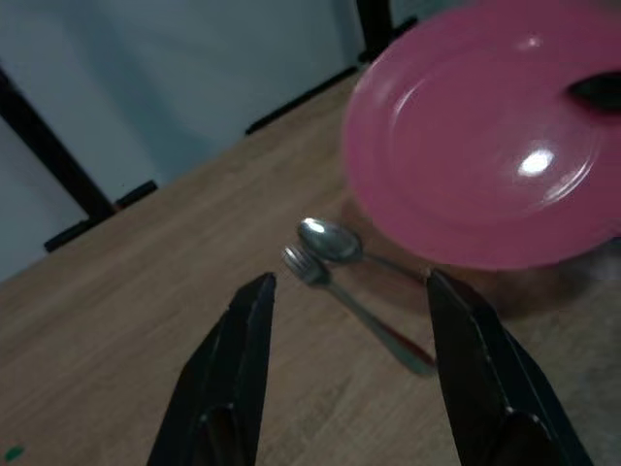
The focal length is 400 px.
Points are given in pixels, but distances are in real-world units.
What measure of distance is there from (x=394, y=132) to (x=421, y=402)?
0.645ft

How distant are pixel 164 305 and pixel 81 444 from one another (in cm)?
12.7

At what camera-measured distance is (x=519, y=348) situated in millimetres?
75

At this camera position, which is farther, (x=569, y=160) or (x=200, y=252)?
(x=200, y=252)

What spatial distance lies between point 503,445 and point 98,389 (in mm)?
353

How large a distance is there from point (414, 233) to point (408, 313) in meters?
0.070

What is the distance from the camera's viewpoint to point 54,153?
77.0 centimetres

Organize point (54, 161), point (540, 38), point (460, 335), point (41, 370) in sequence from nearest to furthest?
1. point (460, 335)
2. point (540, 38)
3. point (41, 370)
4. point (54, 161)

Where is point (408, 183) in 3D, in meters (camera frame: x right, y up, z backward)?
(0.070, 0.035, -0.290)

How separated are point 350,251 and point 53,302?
339 mm

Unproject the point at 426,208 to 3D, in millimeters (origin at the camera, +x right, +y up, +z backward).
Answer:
(79, 16, -278)

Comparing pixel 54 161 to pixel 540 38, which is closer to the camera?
pixel 540 38

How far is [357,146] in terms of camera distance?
30.5 cm

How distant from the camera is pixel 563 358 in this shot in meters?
0.245

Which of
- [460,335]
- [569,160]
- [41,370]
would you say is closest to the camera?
[460,335]

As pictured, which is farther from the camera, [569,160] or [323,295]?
[323,295]

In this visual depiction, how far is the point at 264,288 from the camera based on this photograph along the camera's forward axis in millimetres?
97

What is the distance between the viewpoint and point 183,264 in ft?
1.379

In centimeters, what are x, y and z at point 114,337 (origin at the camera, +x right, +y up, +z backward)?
(-18.8, -10.1, -36.9)

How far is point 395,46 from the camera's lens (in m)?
0.322

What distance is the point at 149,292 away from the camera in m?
0.403

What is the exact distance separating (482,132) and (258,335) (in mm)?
256

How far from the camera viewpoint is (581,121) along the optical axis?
0.256 metres
